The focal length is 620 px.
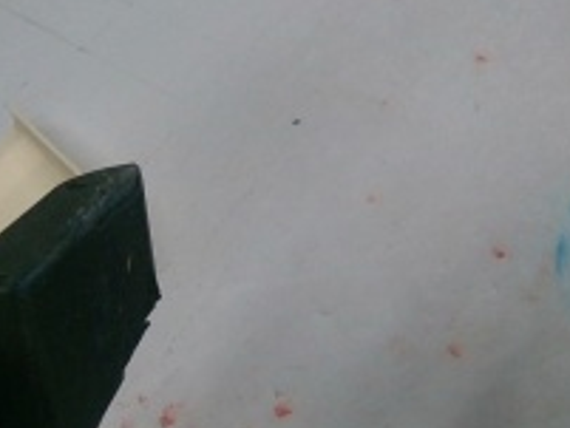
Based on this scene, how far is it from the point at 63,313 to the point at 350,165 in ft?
0.40

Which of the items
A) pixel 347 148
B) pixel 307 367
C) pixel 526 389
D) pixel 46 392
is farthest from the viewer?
pixel 347 148

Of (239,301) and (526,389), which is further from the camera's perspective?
(239,301)

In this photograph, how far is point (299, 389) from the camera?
0.16 m

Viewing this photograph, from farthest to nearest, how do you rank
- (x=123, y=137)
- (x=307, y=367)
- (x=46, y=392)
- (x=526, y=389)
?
(x=123, y=137), (x=307, y=367), (x=526, y=389), (x=46, y=392)

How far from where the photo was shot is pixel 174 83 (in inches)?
9.59

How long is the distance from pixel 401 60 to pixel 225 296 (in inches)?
3.85

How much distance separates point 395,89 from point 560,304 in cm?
9.1

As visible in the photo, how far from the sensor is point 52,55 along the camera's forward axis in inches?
11.21

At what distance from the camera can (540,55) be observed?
7.37 inches

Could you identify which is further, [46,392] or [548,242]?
[548,242]

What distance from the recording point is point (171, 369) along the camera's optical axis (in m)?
0.17

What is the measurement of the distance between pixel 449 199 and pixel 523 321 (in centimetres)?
4.2

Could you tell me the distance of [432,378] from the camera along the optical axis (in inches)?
5.72

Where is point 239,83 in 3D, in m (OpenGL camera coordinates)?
(-0.016, 0.047, -0.230)

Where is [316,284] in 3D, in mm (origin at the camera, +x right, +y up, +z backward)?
(9, -20, -172)

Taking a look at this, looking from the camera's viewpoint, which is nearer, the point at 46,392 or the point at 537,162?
the point at 46,392

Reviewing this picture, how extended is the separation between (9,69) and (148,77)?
0.262 ft

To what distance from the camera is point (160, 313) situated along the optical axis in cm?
18.5

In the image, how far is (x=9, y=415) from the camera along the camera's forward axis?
7.7cm

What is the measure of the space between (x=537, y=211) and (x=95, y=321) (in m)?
0.12

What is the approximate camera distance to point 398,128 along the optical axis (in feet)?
0.63

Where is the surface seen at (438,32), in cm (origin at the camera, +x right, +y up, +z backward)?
(5.3, 6.2, -20.9)
